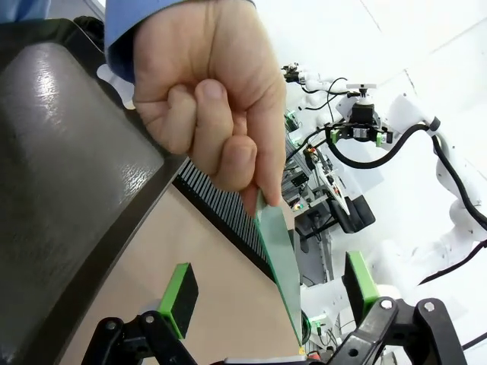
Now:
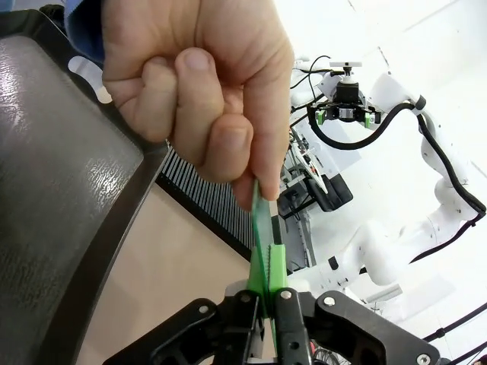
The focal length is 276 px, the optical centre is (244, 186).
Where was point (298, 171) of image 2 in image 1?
[321, 192]
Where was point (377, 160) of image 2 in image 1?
[401, 184]
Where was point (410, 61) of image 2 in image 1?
[435, 83]
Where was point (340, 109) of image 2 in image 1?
[354, 129]
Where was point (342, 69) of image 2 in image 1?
[358, 91]
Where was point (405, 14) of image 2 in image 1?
[431, 35]
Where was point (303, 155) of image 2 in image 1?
[327, 176]
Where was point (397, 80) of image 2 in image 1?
[412, 101]
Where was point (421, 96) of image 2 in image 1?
[435, 118]
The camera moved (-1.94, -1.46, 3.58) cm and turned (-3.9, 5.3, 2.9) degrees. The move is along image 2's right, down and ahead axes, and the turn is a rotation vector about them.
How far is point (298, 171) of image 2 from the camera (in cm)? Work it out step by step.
Same point in image 1: (321, 192)
Lens distortion: small
With the camera's turn undone = (321, 192) rotated by (3.9, -5.3, -2.9) degrees = (294, 170)
Parallax in x = 294 - 298 = -4 px, too small to triangulate
Depth ≈ 268.2 cm
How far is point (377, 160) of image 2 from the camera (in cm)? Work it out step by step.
Same point in image 1: (401, 184)
Lens distortion: too large to triangulate
Depth ≈ 378.6 cm
